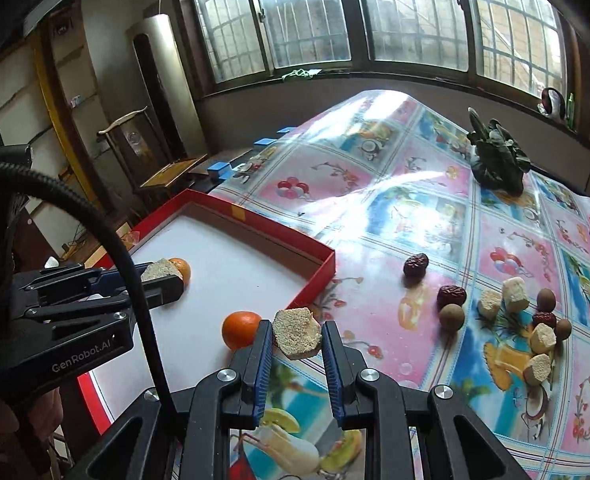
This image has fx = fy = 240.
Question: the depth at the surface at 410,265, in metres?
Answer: Approximately 0.205 metres.

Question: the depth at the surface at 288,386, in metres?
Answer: Approximately 0.156 metres.

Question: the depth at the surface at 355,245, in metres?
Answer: Approximately 0.254 metres.

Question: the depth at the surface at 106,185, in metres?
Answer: Approximately 1.486 metres.

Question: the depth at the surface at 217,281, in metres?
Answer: Approximately 0.237 metres.

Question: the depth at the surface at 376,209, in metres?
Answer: Approximately 0.298 metres.

